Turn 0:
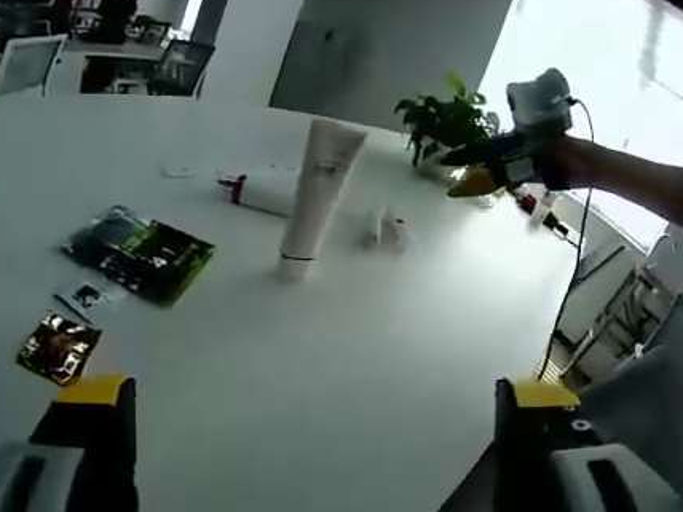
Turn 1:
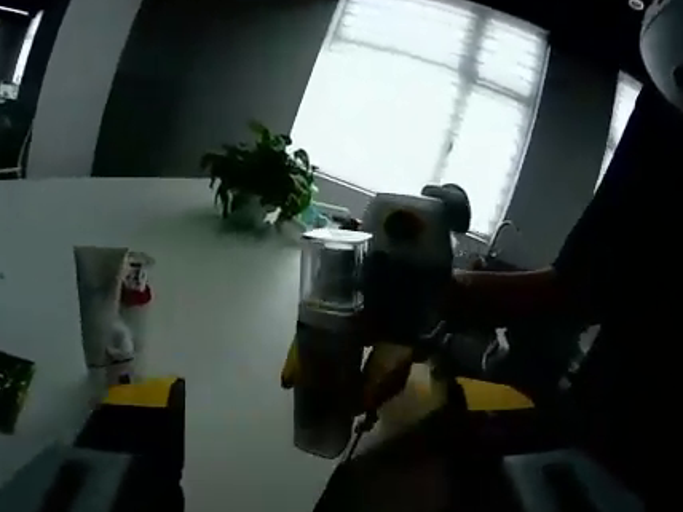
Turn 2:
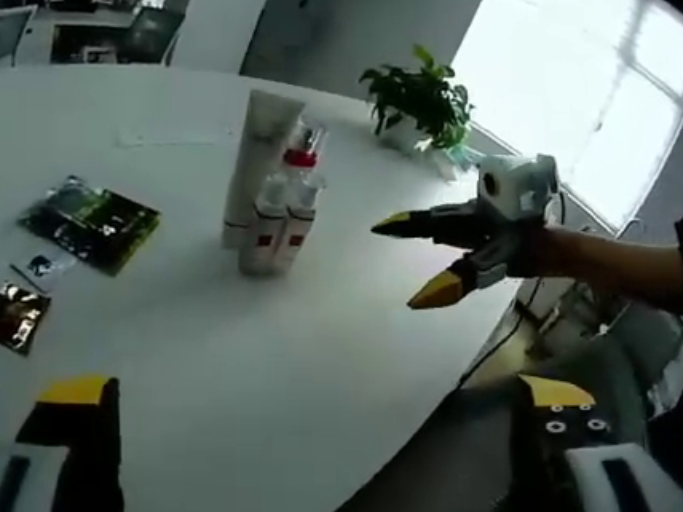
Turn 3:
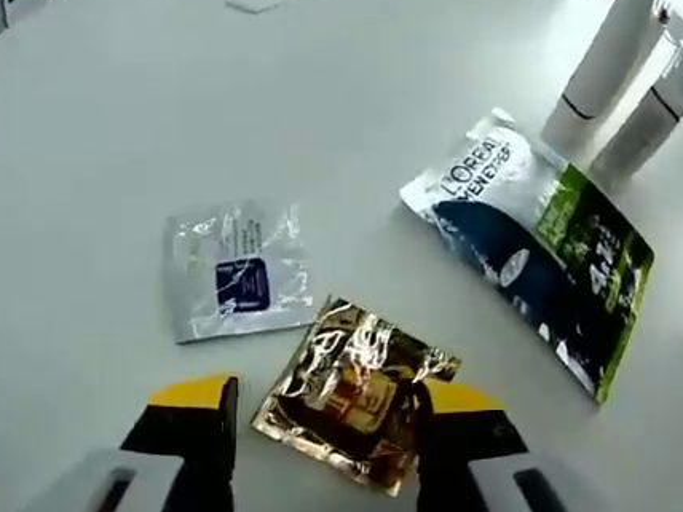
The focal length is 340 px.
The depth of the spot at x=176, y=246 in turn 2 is 0.35 m.
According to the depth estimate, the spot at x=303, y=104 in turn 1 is 2.56 m from the camera.
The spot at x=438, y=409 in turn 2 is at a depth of 0.33 m.
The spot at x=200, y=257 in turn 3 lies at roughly 0.14 m from the camera.
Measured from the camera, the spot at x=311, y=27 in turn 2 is 2.77 m away.
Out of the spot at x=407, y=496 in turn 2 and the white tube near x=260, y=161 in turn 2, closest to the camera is the spot at x=407, y=496 in turn 2.
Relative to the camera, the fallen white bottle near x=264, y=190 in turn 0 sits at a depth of 0.49 m.
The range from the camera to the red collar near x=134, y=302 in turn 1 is 0.32 m.
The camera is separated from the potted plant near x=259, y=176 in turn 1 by 1.07 m.
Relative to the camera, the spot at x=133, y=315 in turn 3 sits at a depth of 0.13 m.
